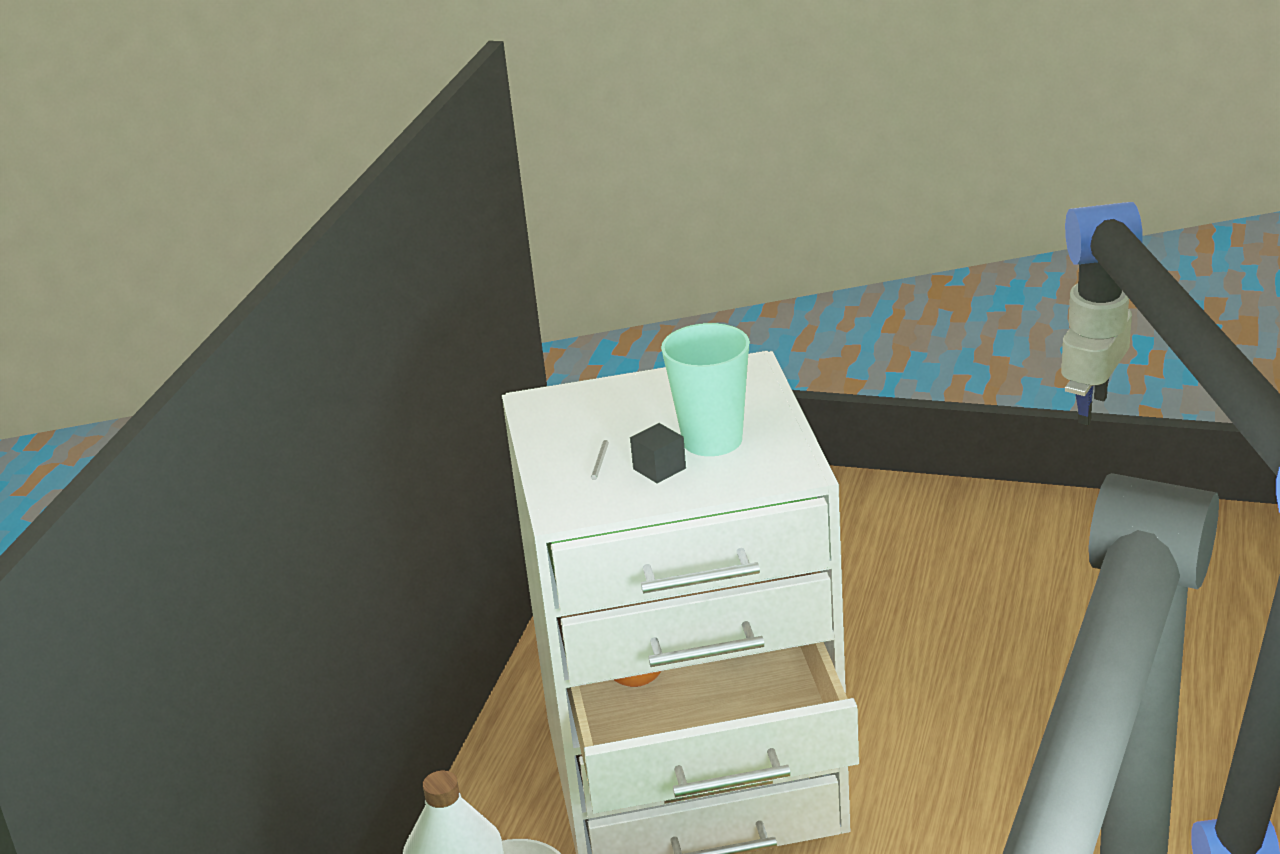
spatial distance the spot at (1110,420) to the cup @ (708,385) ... 0.85 metres
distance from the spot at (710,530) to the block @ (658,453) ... 0.09 metres
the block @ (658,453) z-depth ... 1.78 metres
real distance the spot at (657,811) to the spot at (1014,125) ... 3.23 metres
